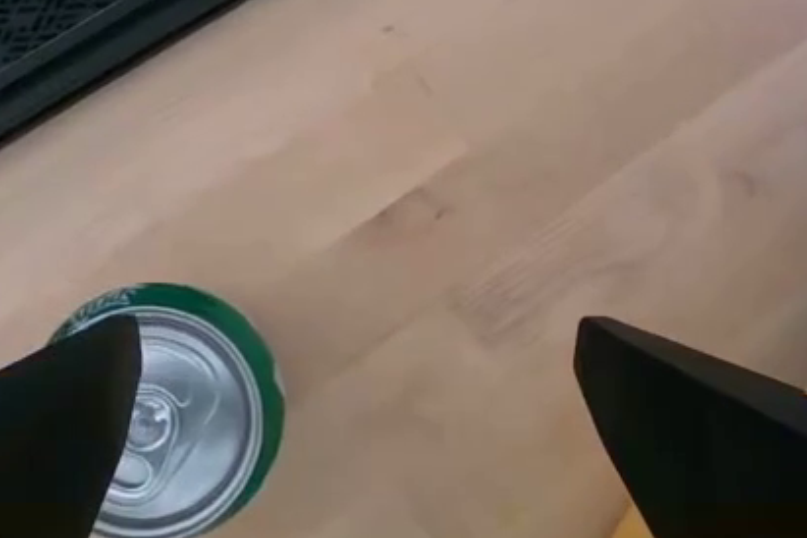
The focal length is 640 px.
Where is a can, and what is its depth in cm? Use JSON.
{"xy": [211, 405], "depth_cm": 15.1}
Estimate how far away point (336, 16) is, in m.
0.294
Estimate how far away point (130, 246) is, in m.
0.275
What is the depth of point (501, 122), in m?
0.295
